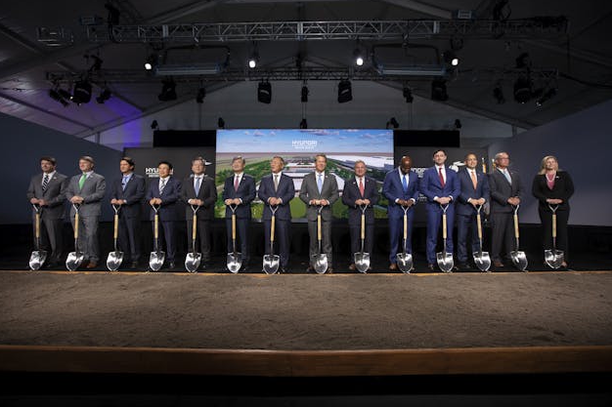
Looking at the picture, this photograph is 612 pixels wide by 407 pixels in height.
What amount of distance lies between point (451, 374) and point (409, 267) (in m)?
2.50

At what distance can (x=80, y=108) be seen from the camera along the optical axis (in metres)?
11.3

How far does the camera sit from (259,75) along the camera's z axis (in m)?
9.31

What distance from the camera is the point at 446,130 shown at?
37.2 ft

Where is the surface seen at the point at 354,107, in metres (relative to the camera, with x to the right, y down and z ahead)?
(2.01, -3.98, 11.97)

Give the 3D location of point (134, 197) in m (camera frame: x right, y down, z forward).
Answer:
(-2.80, -0.10, 4.73)

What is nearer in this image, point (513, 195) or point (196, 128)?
point (513, 195)

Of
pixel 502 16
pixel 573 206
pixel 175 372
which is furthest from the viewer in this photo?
pixel 573 206

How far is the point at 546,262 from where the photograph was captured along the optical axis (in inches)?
173

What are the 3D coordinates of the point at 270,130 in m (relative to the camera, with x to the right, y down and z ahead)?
(-1.09, -2.24, 8.83)

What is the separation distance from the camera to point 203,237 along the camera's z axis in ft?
15.6

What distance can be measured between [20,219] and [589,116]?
48.5 ft

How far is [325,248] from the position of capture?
14.4 feet

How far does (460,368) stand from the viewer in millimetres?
1694

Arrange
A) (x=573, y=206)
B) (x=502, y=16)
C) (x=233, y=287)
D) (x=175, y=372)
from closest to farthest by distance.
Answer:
(x=175, y=372) → (x=233, y=287) → (x=502, y=16) → (x=573, y=206)

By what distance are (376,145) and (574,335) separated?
24.0 feet

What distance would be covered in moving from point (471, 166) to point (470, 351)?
11.7ft

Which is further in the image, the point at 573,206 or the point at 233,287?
the point at 573,206

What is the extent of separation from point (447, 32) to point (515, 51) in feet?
10.3

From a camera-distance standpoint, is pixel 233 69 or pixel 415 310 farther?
pixel 233 69

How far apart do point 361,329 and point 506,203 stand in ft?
12.6

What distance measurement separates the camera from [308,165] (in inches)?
340

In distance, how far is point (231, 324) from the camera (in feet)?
7.10
